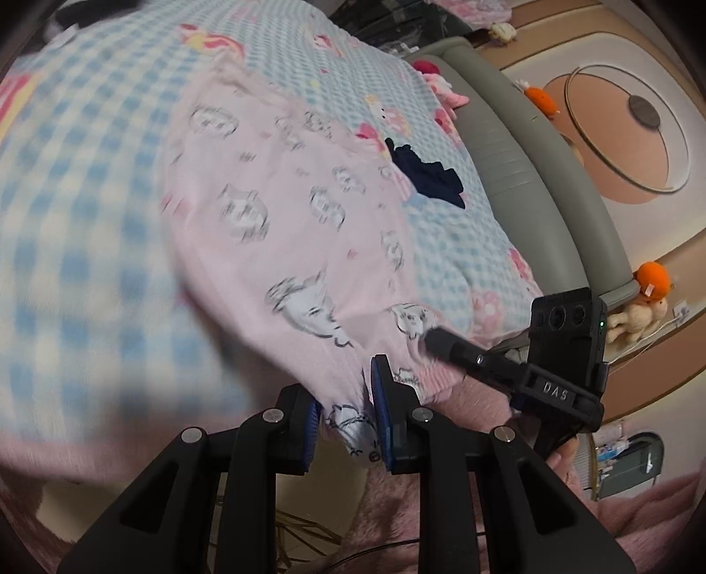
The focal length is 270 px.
What distance separates point [449, 316] from the camera, in cm? Digits only. Answer: 35.0
Which one is more in the foreground, point [389, 227] or point [399, 385]? Answer: point [399, 385]
Is point [186, 117] at less than 30 cm from the camera? Answer: Yes.
